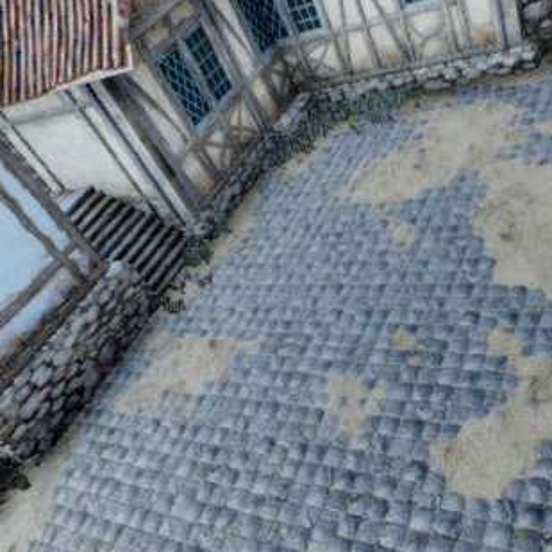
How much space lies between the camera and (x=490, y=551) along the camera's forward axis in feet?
15.1

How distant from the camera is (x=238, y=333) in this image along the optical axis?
8.81 metres

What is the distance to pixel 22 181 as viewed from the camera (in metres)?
9.02

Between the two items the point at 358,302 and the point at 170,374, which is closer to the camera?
the point at 358,302

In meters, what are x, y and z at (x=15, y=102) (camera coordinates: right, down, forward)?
(-4.02, -2.61, 10.35)

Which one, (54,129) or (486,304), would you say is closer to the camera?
(486,304)

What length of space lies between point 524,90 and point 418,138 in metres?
2.04

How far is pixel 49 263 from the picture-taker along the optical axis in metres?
9.24

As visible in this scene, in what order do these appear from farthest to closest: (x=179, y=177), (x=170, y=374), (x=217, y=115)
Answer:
(x=217, y=115), (x=179, y=177), (x=170, y=374)

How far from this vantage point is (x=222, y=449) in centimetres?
712

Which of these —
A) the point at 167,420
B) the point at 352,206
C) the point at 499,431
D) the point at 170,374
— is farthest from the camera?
the point at 352,206

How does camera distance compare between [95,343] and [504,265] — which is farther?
[95,343]

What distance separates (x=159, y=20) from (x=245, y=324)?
5.00 meters

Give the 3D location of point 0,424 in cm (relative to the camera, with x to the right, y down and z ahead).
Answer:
(-370, 209, 820)

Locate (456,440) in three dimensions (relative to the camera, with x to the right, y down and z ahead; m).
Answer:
(1.91, 1.74, 5.65)

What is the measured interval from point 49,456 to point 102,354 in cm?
173

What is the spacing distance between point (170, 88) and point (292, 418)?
6685 millimetres

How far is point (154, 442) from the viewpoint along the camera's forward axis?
7.81 meters

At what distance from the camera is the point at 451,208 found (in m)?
8.78

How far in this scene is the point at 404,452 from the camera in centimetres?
583

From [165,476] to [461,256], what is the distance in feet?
16.2

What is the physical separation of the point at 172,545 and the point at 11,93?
7.72 meters

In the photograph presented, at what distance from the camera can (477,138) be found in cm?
993
